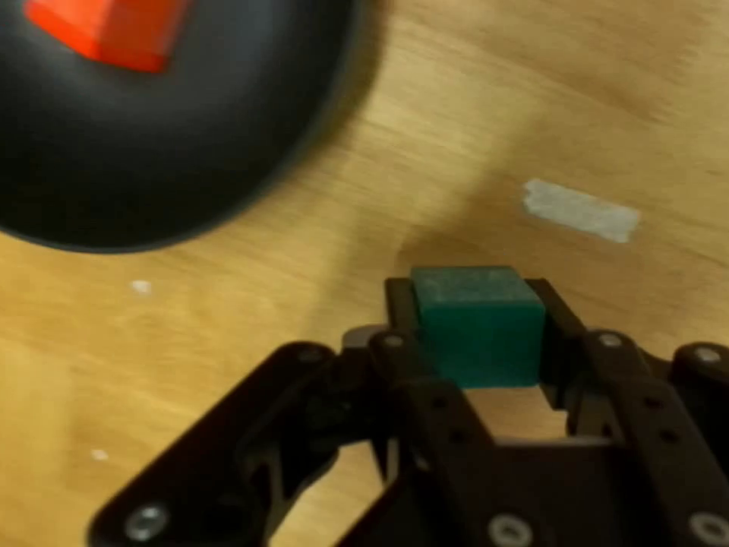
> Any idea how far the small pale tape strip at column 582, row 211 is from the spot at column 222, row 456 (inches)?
Around 6.3 inches
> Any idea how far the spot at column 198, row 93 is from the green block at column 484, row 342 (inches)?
Around 5.5 inches
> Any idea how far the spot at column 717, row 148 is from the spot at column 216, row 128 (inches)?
Around 6.9 inches
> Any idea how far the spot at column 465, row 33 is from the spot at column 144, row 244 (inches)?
Around 5.0 inches
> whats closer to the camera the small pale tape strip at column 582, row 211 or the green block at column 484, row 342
The green block
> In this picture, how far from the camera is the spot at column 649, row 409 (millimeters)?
Around 94 millimeters
